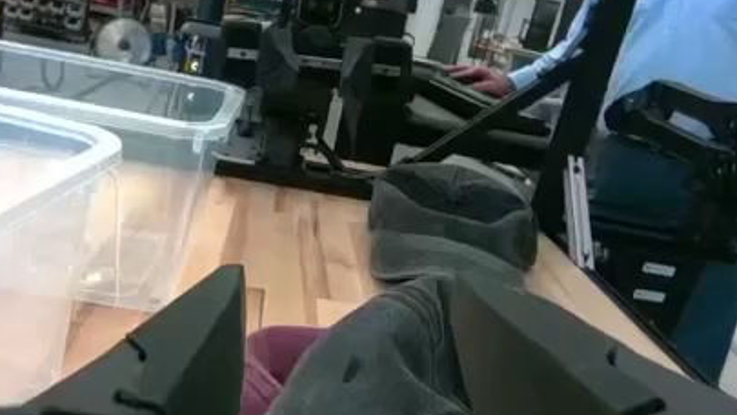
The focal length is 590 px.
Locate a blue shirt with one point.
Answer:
[736,2]

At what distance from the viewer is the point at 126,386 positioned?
6.0 cm

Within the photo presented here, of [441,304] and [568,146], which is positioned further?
[568,146]

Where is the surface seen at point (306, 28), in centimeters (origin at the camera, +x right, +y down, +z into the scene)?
(-6.1, -17.5, 56.8)

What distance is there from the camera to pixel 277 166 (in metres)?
0.721

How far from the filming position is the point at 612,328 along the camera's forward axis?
0.562 metres

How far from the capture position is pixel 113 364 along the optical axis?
0.212ft

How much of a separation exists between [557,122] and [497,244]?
0.260 m

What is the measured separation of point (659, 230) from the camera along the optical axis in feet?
2.784

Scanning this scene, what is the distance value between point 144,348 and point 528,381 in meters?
0.051

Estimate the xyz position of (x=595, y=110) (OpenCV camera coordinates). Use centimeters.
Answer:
(27.4, -11.9, 74.8)

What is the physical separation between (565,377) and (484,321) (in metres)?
0.022

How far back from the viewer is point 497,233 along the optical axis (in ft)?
1.878

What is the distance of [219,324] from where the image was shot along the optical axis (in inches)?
3.11

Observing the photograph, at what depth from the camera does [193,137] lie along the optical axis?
37.6 cm

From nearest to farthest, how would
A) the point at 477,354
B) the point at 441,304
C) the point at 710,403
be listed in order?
the point at 710,403
the point at 477,354
the point at 441,304

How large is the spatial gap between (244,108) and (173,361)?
692mm

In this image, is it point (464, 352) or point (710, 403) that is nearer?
point (710, 403)
